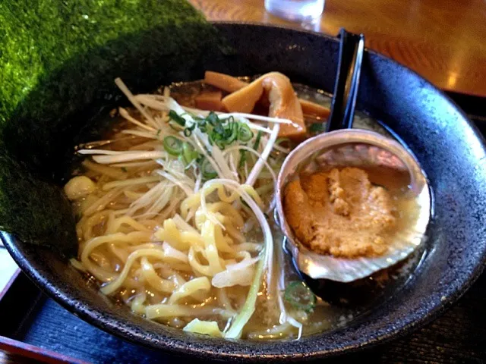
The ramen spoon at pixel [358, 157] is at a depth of 33.7 centimetres.
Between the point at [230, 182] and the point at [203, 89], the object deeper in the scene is the point at [203, 89].
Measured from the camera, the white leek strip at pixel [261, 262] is 29.8 centimetres away.
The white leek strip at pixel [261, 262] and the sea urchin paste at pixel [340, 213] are 4.1 centimetres apart.
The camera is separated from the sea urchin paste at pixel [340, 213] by 30.7 centimetres.
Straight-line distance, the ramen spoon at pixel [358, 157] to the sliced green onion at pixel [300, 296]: 8.1 centimetres.
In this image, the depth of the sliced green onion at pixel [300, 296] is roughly 29.2 centimetres.
